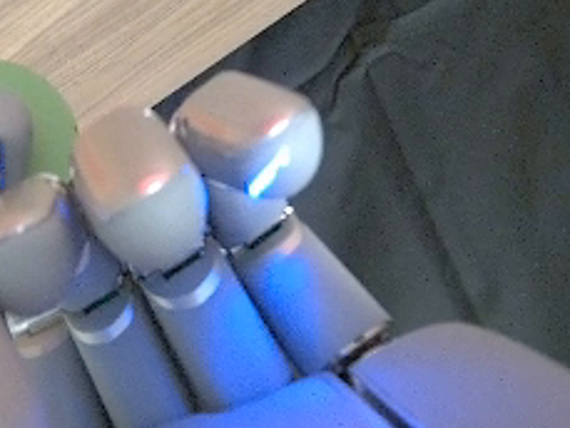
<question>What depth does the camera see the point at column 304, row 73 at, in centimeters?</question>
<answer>53.1</answer>
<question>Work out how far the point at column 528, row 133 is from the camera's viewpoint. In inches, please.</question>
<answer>19.6</answer>
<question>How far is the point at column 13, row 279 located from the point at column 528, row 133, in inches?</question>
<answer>18.6</answer>
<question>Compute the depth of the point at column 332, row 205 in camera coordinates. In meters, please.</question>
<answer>0.508</answer>
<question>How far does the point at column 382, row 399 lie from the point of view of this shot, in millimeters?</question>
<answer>79</answer>
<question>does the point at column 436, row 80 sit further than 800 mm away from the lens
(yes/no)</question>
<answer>No</answer>
